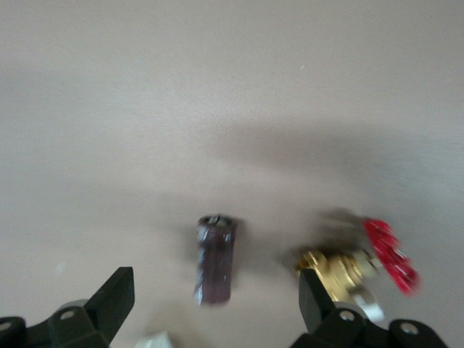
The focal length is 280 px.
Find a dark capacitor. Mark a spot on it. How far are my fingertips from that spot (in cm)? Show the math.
Where the fingertips would meet: at (216, 283), depth ≈ 16.4 cm
Dark capacitor: at (216, 259), depth ≈ 20.3 cm
Ahead = object depth − fingertip depth = 20.3 − 16.4 = 3.9 cm
Right of the fingertips ≈ -0.3 cm
Down from the fingertips ≈ -0.2 cm
Total distance = √(ahead² + right² + down²) = √(3.9² + (-0.3)² + (-0.2)²) = 3.9 cm
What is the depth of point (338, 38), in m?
0.196
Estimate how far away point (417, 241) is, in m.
0.210
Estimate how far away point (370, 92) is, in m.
0.199
